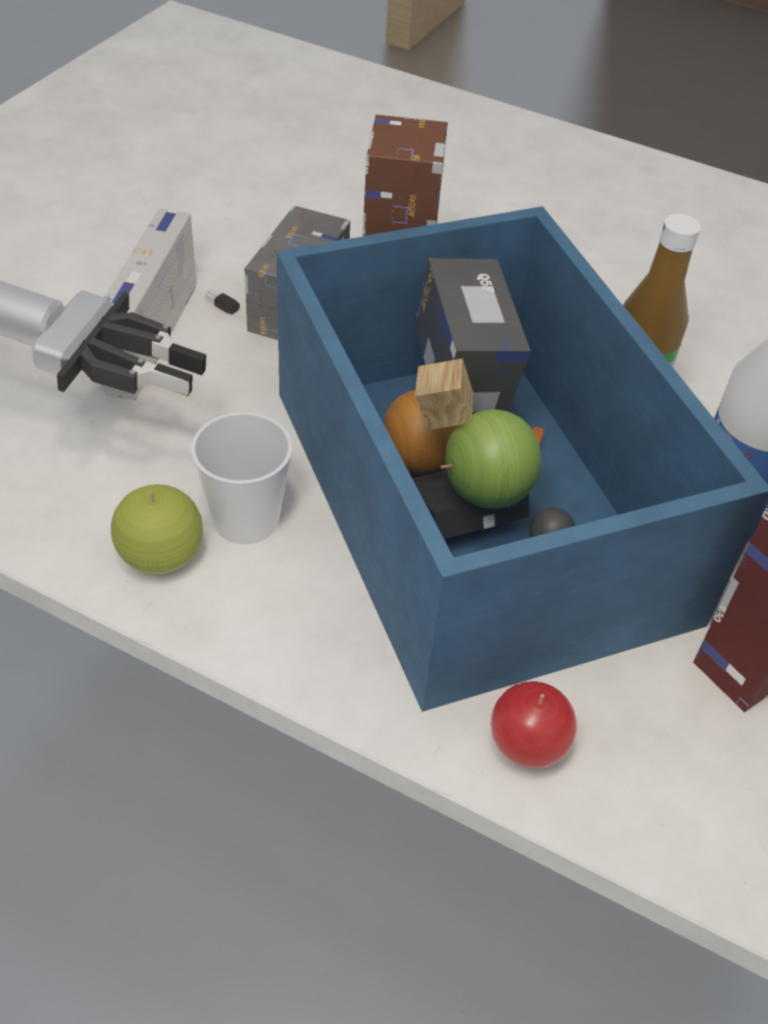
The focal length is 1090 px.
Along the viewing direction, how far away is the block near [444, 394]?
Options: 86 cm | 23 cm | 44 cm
86 cm
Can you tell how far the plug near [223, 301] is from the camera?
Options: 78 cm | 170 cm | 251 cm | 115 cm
115 cm
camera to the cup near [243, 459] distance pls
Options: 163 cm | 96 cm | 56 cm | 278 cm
96 cm
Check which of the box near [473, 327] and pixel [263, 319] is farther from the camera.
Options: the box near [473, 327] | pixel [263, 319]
pixel [263, 319]
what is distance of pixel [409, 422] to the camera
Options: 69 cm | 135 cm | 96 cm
96 cm
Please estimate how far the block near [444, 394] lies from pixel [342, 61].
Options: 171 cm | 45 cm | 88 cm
88 cm
